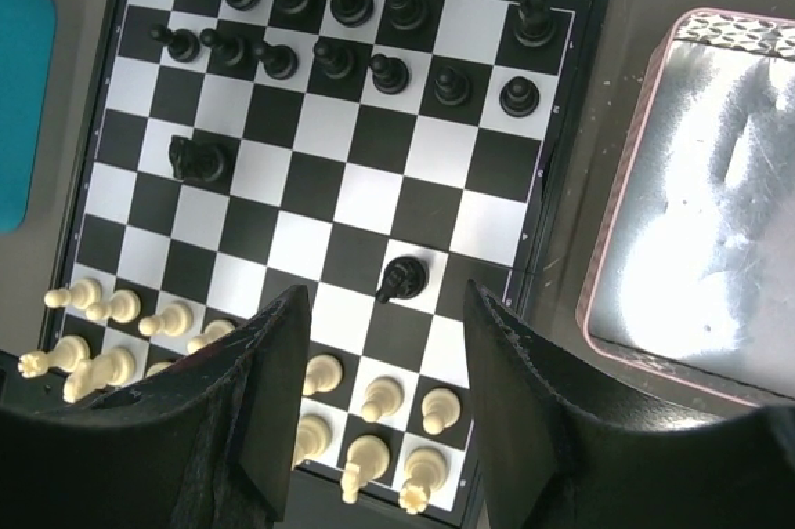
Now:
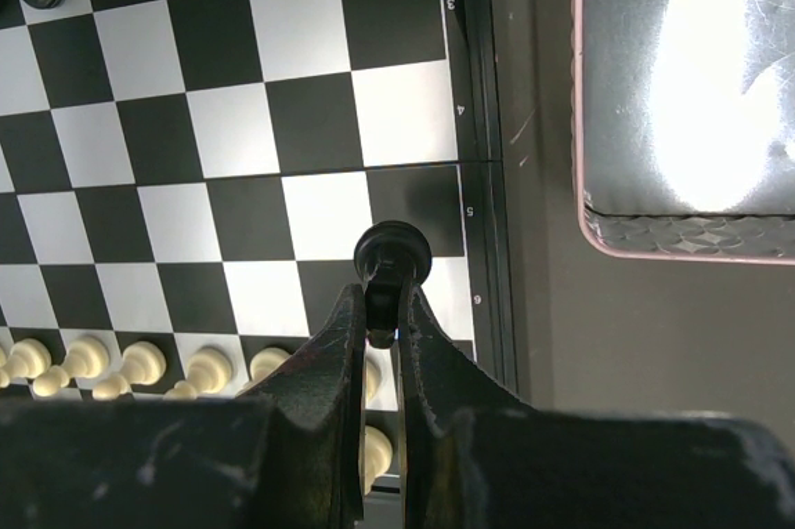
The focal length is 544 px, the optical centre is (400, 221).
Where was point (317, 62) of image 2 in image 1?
[443, 176]
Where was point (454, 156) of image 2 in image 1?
[510, 264]
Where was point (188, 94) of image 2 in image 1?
[347, 164]
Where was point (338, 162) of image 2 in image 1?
[432, 241]
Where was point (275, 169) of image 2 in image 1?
[387, 232]
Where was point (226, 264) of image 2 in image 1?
[321, 284]
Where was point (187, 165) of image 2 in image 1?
[324, 208]
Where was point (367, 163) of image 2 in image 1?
[451, 249]
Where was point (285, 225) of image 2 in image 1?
[377, 271]
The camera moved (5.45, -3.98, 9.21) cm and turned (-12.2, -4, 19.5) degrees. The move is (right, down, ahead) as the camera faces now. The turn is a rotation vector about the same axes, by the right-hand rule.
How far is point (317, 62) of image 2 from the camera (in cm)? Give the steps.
Same point in image 1: (443, 176)
Lens distortion: small
Corrected for the turn = (443, 176) rotated by (12.2, 4, -19.5) degrees = (445, 38)
Parallax in x = 445 - 317 = 128 px
Pixels from centre = 445 - 400 = 45 px
Depth = (focal length * move right - pixels from centre * move ahead) / parallax = (544 * 5.45 - 45 * 9.21) / 128 = (2964.8 - 414.45) / 128 = 2550.35 / 128 = 19.9 cm
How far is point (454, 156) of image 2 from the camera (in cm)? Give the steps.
Same point in image 1: (510, 264)
Lens distortion: small
Corrected for the turn = (510, 264) rotated by (12.2, 4, -19.5) degrees = (540, 102)
Parallax in x = 540 - 454 = 86 px
Pixels from centre = 540 - 400 = 140 px
Depth = (focal length * move right - pixels from centre * move ahead) / parallax = (544 * 5.45 - 140 * 9.21) / 86 = (2964.8 - 1289.4) / 86 = 1675.4 / 86 = 19.5 cm
